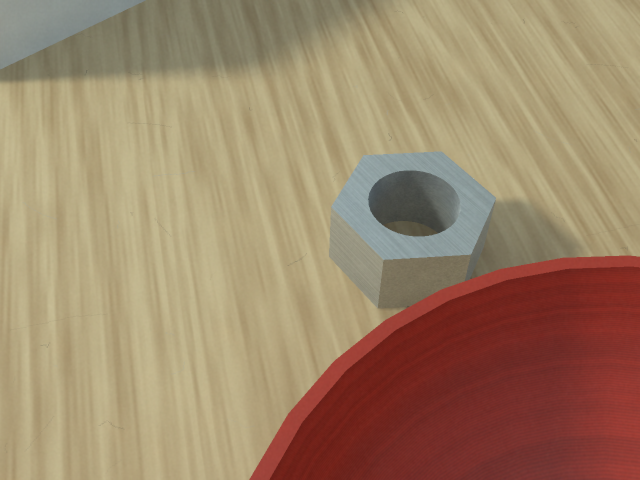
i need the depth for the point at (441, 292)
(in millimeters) 167 mm.
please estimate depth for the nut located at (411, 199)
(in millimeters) 239 mm.
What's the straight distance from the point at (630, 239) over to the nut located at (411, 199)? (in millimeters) 65 mm.
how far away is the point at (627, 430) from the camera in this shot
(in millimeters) 184 mm.
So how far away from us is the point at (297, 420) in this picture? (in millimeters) 147 mm.
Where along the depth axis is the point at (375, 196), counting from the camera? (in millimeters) 231 mm.
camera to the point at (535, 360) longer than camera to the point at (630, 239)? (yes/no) No.
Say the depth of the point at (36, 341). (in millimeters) 214 mm.
